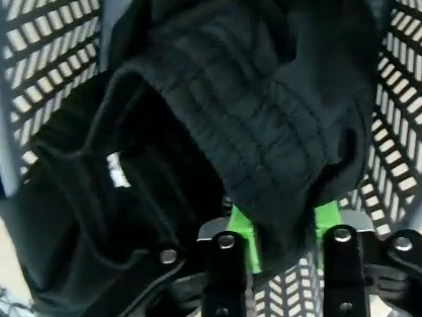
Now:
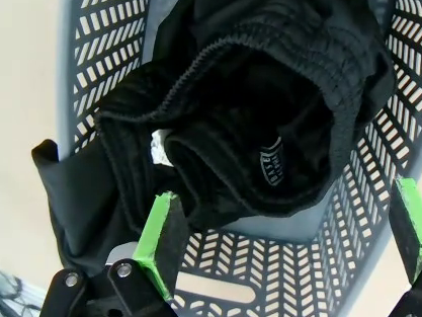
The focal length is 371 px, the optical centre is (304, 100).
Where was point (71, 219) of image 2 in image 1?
[29, 257]
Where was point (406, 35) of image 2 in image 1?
[410, 37]
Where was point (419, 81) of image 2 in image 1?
out of view
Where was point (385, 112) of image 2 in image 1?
[383, 128]
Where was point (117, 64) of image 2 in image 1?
[68, 75]
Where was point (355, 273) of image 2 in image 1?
hidden
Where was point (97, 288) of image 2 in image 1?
on the gripper
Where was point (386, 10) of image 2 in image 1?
[384, 2]
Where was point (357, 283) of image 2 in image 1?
hidden
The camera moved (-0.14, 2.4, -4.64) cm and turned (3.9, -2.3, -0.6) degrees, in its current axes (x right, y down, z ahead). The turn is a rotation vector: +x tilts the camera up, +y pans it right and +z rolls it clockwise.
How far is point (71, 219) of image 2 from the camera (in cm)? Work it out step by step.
Match in image 1: (29, 257)
Lens distortion: too large to triangulate
Estimated depth ≈ 21.5 cm
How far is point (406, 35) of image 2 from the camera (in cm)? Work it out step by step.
Match in image 1: (410, 37)
Lens distortion: small
Corrected for the turn = (410, 37) rotated by (-3.9, 2.3, 0.6) degrees = (426, 63)
Disparity in y = 63 − 35 = 28 px
Pixels from centre = 63 − 100 = -37 px
Depth = (focal length × move down − pixels from centre × move ahead) / disparity = (371 × 2.4 − (-37) × (-4.64)) / 28 = (890.4 − 171.68) / 28 = 718.72 / 28 = 25.7 cm
